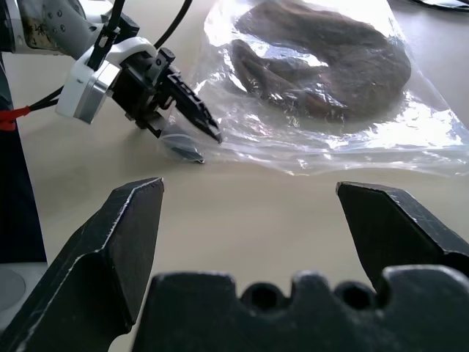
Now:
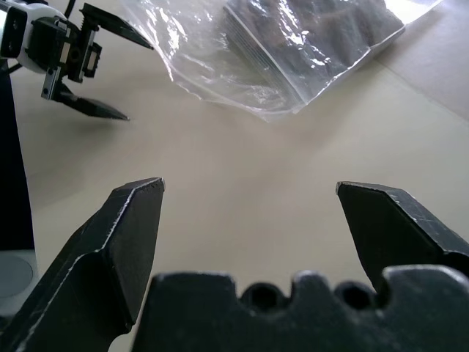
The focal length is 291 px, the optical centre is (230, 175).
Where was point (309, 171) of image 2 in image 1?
[305, 182]
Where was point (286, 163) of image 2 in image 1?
[284, 174]
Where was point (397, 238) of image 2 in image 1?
on the gripper
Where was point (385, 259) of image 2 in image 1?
on the gripper
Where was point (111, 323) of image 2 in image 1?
on the gripper
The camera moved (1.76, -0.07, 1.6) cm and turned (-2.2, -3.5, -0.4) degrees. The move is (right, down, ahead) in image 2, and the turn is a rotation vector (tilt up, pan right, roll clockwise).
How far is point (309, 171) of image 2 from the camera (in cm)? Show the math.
Same point in image 1: (305, 182)
Lens distortion: small
With the camera's turn undone = (305, 182) rotated by (2.2, 3.5, 0.4) degrees = (324, 171)
Disparity in x = 324 - 309 = 15 px
Pixels from centre = 324 - 230 = 94 px
Depth = (focal length × move right - pixels from centre × move ahead) / disparity = (291 × 1.76 - 94 × 1.6) / 15 = (512.16 - 150.4) / 15 = 361.76 / 15 = 24.1 cm
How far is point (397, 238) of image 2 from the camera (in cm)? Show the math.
Same point in image 1: it moves with the camera, so can't triangulate
Depth by eye ≈ 7.0 cm
